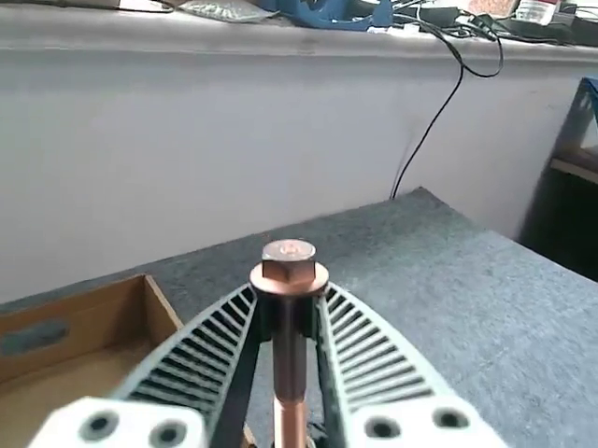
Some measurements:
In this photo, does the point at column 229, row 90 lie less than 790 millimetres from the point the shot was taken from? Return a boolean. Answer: true
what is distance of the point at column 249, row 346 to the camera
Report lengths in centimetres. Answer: The depth is 10.4 centimetres.
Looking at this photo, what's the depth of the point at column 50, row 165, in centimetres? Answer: The depth is 37.6 centimetres.
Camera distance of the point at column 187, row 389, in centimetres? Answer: About 8.5 centimetres from the camera.
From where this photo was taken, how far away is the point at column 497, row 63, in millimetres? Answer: Approximately 700 millimetres.
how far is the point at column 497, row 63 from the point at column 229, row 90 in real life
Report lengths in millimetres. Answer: The distance is about 492 millimetres.
